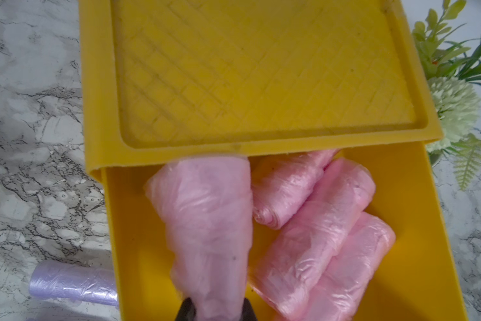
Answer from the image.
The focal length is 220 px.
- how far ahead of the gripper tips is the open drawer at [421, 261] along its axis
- 1.7 inches
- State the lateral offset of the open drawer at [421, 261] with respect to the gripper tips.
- 5.4 inches to the right
